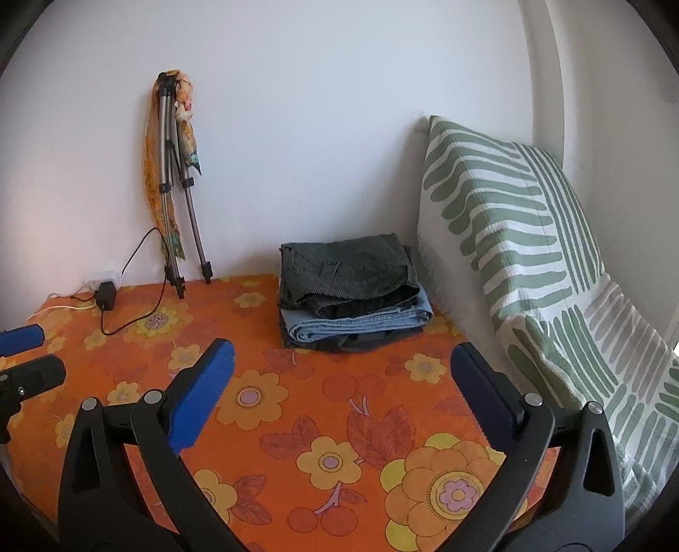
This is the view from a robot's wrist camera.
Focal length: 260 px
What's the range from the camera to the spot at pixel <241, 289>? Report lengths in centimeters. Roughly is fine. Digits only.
56
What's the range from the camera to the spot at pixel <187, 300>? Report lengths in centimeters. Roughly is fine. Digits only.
50
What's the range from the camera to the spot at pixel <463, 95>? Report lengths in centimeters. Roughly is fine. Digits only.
56
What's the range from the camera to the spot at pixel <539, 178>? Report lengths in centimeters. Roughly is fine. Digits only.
55
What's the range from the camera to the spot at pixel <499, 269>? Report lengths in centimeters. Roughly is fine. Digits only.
41
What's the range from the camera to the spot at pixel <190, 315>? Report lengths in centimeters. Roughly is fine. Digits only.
46
